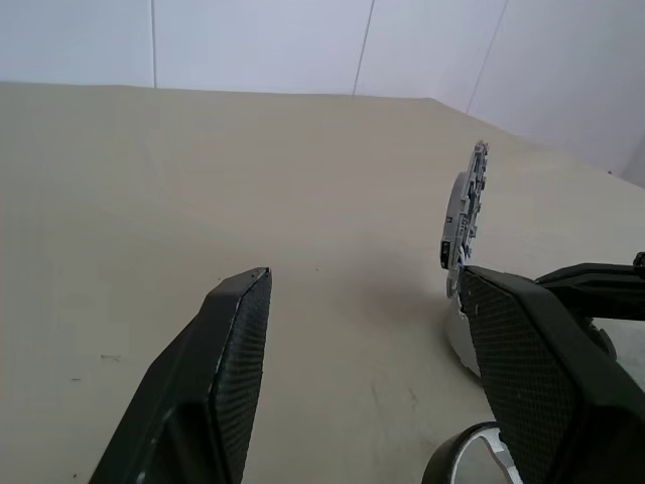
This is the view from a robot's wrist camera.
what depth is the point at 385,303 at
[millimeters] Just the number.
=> 257
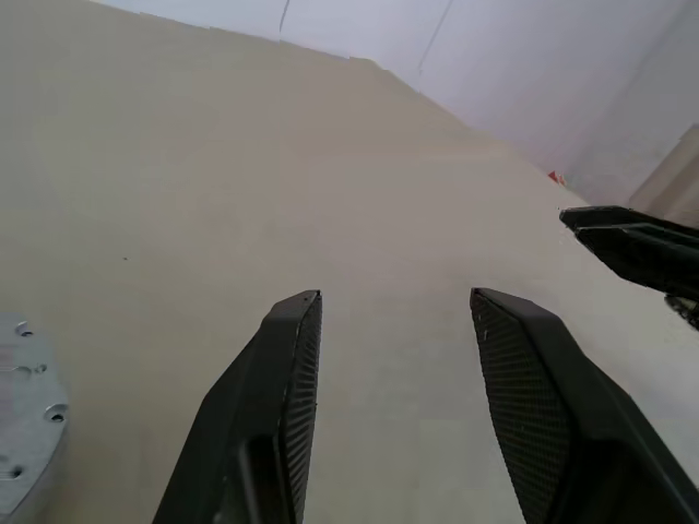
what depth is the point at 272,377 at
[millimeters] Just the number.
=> 66
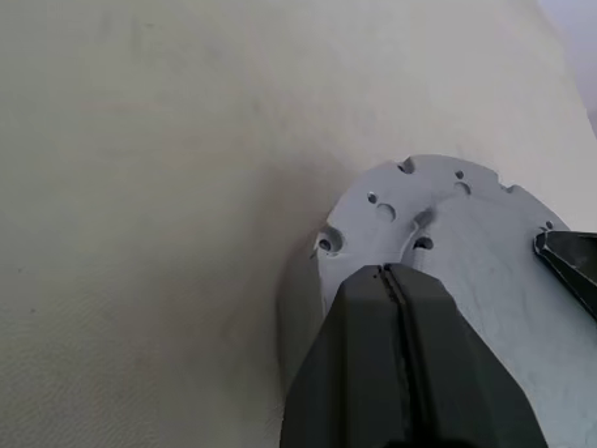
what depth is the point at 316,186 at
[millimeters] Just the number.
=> 169
